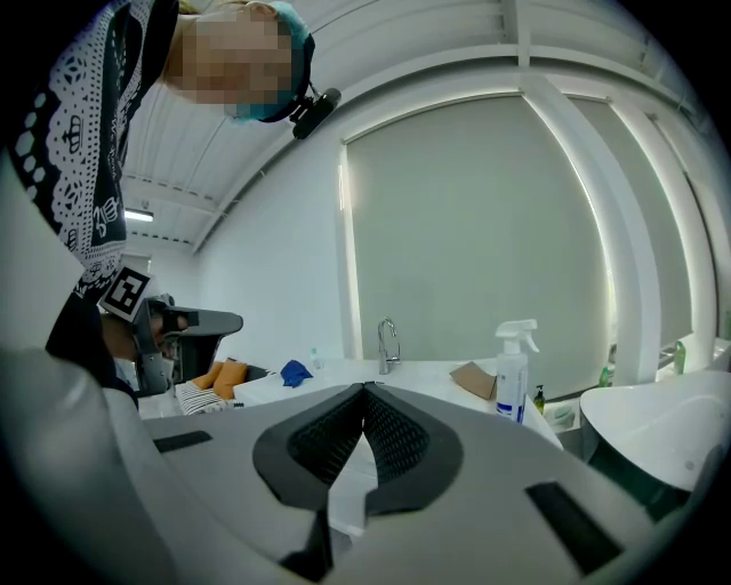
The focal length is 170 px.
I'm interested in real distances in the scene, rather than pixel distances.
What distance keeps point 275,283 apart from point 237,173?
1782 millimetres

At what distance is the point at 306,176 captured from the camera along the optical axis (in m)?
1.18

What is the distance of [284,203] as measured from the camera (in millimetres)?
1279

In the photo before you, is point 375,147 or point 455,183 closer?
point 455,183

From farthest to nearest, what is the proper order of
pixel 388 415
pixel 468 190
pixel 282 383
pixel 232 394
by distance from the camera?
pixel 232 394 → pixel 468 190 → pixel 282 383 → pixel 388 415

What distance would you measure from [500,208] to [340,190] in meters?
1.03

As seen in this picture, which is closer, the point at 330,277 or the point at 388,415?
the point at 388,415

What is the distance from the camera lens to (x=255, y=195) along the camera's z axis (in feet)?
5.22

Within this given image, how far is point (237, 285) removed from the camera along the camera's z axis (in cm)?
161.4

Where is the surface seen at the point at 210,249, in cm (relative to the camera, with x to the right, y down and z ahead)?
(-269.7, -84.7, 230.8)

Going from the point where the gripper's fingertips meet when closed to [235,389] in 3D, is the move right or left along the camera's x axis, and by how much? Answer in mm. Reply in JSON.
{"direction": "left", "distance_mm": 543}

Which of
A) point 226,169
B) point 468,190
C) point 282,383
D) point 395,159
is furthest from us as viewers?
point 226,169

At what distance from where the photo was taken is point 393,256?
99.3 cm

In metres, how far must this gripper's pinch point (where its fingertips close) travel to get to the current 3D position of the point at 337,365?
0.86

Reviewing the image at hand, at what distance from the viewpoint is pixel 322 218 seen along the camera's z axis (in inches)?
41.52

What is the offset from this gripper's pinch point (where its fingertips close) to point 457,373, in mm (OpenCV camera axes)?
(353, 230, 466)

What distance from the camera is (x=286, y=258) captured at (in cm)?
120.3

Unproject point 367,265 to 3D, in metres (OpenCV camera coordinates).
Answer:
(0.008, -0.208, 1.074)

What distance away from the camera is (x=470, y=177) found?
0.79 metres

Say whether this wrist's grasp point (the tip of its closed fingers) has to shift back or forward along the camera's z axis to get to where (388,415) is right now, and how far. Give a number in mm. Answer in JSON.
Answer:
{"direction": "back", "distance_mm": 29}

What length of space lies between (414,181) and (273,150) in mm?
1489

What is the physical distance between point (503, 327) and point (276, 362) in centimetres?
141.5

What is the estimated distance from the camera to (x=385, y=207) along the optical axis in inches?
40.53

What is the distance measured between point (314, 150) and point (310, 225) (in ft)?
2.56

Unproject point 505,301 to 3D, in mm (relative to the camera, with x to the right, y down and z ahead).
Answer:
(692, 14, 712)

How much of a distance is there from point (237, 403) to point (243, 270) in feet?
4.23

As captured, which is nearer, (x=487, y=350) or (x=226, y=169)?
(x=487, y=350)
